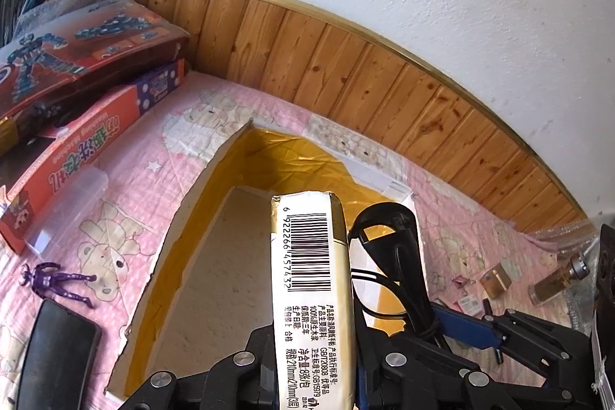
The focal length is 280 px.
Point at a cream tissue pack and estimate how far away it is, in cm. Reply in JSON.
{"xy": [312, 297], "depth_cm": 7.8}
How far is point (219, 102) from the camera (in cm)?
48.6
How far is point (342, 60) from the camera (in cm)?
49.6
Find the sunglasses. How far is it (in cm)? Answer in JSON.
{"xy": [392, 261], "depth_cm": 14.2}
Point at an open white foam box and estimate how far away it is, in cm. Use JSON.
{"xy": [196, 225], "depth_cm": 25.9}
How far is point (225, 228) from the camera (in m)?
0.334
